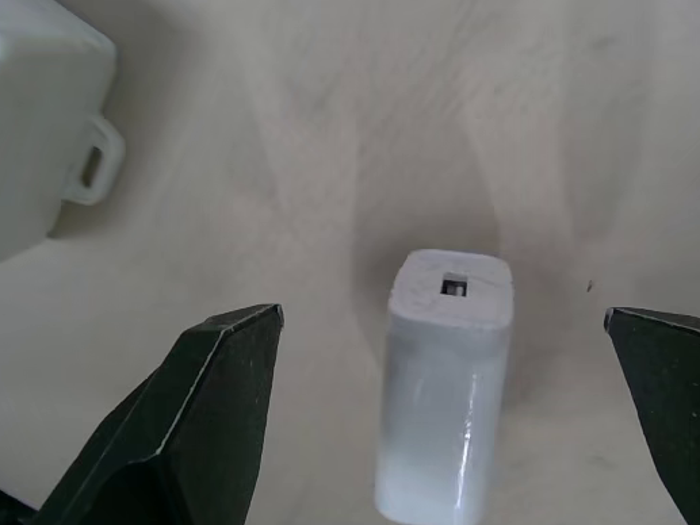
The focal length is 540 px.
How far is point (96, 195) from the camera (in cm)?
12.3
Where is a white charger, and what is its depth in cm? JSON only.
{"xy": [443, 389], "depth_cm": 9.0}
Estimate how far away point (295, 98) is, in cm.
11.5
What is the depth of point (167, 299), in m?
0.136
